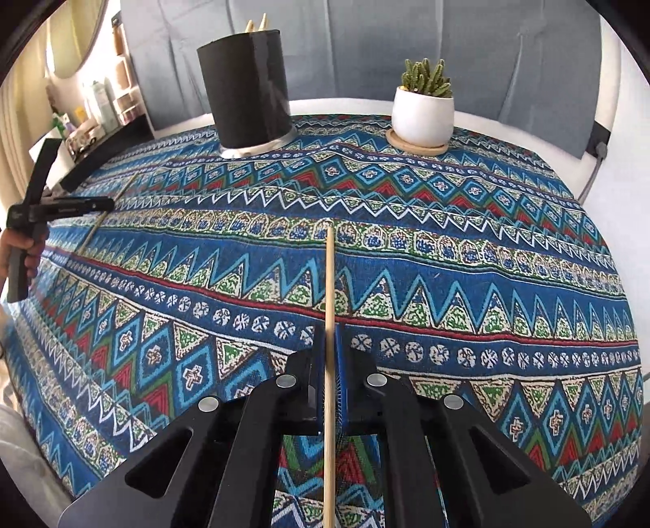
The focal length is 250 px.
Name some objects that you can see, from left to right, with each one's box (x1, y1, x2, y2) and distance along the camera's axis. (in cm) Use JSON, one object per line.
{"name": "black cylindrical container", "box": [197, 30, 293, 151], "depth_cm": 20.9}
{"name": "round wooden coaster", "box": [386, 128, 448, 157], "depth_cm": 26.7}
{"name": "white plant pot", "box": [392, 87, 455, 148], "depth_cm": 23.0}
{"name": "green cactus", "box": [402, 58, 453, 98], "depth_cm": 20.7}

